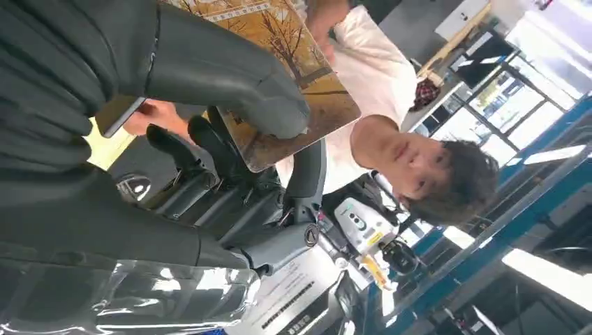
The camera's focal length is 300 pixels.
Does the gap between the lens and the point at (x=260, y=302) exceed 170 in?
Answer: Yes.
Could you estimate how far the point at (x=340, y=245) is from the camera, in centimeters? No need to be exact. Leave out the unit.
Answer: 207
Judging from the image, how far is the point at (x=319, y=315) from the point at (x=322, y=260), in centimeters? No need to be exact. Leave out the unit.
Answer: 125
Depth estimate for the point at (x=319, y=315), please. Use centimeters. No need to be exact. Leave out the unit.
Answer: 693
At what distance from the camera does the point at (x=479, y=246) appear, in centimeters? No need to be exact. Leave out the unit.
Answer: 362
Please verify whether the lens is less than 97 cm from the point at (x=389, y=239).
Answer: No.
